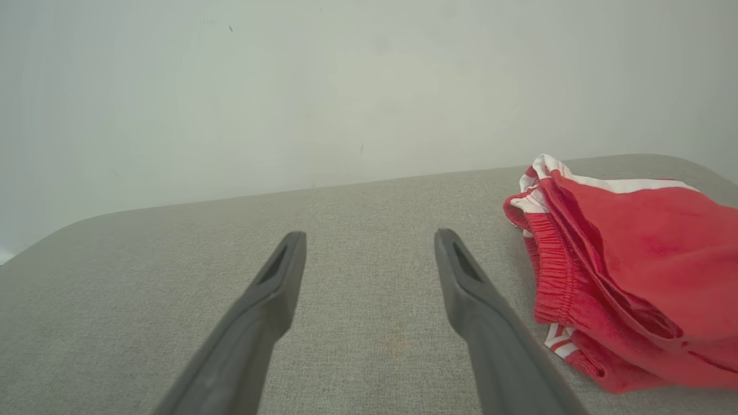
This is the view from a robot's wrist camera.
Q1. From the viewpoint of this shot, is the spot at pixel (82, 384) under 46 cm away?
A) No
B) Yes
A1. B) Yes

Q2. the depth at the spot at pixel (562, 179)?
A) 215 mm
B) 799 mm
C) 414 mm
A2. A) 215 mm

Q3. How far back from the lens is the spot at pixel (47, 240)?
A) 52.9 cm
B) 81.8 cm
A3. A) 52.9 cm

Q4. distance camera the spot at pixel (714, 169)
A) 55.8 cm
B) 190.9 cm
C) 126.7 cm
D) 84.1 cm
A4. A) 55.8 cm

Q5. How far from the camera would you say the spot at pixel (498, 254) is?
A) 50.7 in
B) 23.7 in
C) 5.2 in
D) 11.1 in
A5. D) 11.1 in

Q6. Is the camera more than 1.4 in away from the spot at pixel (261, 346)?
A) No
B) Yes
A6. B) Yes

